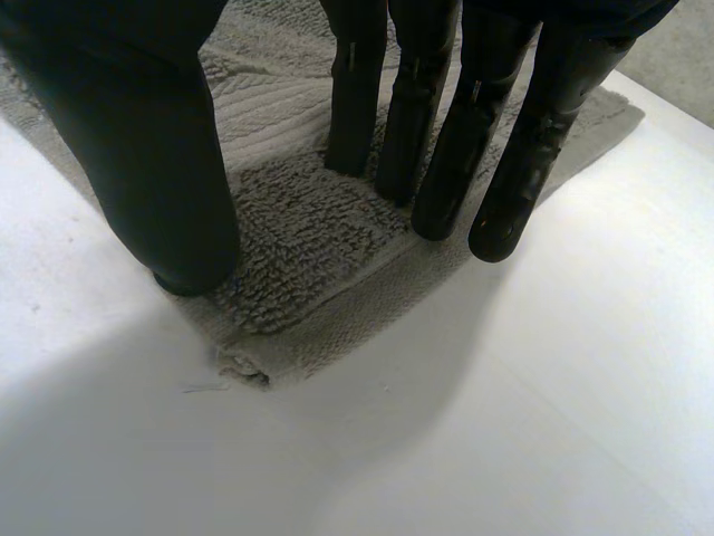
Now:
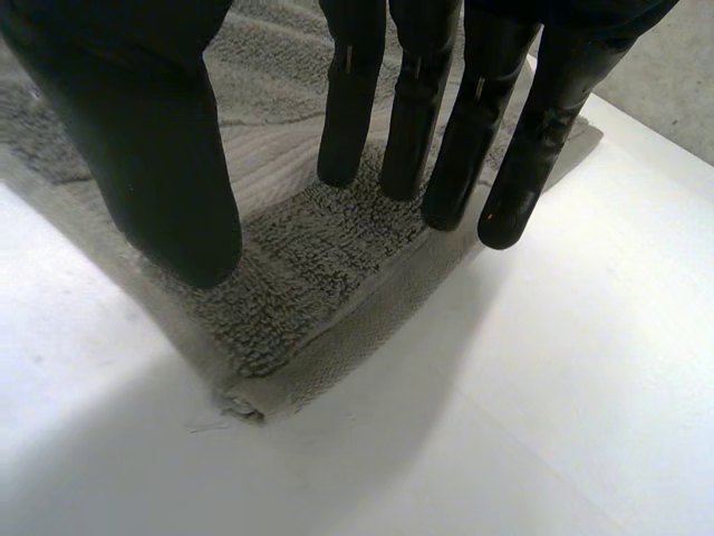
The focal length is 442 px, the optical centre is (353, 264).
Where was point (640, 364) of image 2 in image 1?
[698, 347]
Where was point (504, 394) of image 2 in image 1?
[550, 370]
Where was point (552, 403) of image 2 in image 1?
[603, 383]
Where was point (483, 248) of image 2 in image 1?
hidden
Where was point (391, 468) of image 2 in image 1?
[425, 444]
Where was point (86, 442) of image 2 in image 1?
[83, 398]
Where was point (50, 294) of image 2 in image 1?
[51, 240]
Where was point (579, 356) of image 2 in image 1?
[630, 335]
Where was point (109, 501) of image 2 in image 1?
[107, 464]
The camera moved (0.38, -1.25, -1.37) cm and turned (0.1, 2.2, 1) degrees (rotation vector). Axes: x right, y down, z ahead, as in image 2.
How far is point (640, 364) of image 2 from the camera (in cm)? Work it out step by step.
In image 1: (698, 347)
Lens distortion: small
With the camera's turn undone = (698, 347) rotated by (-0.1, -2.2, -1) degrees = (673, 340)
Disparity in x = 673 − 640 = 33 px
Pixels from centre = 673 − 353 = 320 px
Depth = (focal length × move right − pixels from centre × move ahead) ÷ disparity = (442 × 0.38 − 320 × (-1.37)) ÷ 33 = (167.96 − (-438.4)) ÷ 33 = 606.36 ÷ 33 = 18.4 cm
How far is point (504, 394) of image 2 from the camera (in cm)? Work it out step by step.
In image 1: (550, 370)
Lens distortion: small
With the camera's turn undone = (550, 370) rotated by (-0.1, -2.2, -1) degrees = (532, 366)
Disparity in x = 532 − 504 = 28 px
Pixels from centre = 532 − 353 = 179 px
Depth = (focal length × move right − pixels from centre × move ahead) ÷ disparity = (442 × 0.38 − 179 × (-1.37)) ÷ 28 = (167.96 − (-245.23)) ÷ 28 = 413.19 ÷ 28 = 14.8 cm
